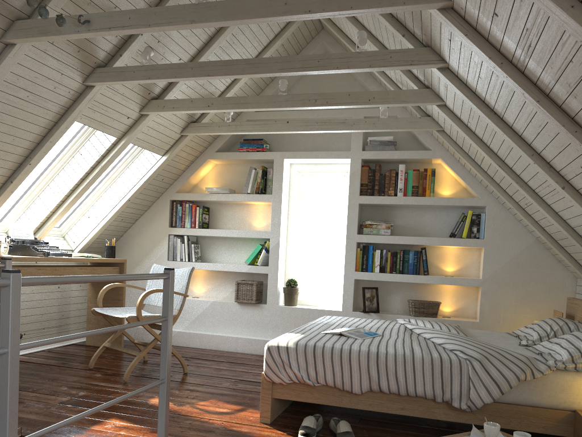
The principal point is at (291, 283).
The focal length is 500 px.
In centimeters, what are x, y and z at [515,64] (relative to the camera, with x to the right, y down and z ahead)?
(83, -81, 185)

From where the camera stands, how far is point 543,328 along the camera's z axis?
3.08 m

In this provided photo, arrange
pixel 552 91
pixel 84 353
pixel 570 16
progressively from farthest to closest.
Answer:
pixel 84 353 > pixel 552 91 > pixel 570 16

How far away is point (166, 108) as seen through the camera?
3.54 m

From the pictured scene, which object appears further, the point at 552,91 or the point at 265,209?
the point at 265,209

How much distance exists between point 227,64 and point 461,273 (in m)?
2.63

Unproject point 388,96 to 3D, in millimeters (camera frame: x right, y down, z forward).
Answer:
(607, -1163, 3112)

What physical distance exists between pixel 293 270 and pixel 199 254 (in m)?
0.94

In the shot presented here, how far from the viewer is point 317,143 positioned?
181 inches

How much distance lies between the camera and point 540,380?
2.31 m

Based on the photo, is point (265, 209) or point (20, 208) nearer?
point (20, 208)

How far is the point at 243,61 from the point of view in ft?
8.97

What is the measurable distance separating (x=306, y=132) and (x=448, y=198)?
1.29 meters

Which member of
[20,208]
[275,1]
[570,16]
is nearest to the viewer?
[570,16]

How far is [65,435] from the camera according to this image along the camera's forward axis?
2364 mm

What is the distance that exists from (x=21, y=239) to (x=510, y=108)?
333cm

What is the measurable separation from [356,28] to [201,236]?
2.44 metres

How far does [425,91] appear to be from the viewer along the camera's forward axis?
3050mm

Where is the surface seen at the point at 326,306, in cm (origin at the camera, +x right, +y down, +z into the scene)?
(33, 22, 463)

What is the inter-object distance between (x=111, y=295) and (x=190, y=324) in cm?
78

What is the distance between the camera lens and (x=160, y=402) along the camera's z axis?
1.99 m

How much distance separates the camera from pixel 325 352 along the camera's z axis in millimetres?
2527

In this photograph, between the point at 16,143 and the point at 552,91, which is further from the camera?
the point at 16,143
